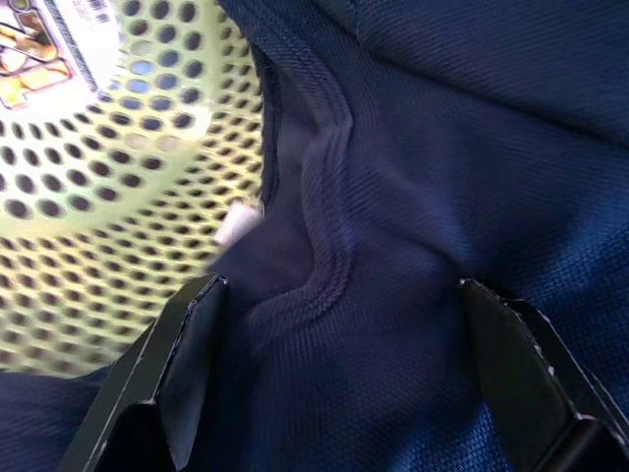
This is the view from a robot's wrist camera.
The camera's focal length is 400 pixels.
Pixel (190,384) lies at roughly 77 mm from the camera.
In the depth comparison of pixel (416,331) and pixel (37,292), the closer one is pixel (416,331).
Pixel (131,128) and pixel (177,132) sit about 16 mm from each other.
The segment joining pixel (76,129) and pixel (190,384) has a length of 111 mm.
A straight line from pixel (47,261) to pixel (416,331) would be 120 mm long.
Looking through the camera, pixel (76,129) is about 142 mm away.
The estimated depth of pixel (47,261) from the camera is 133 mm.
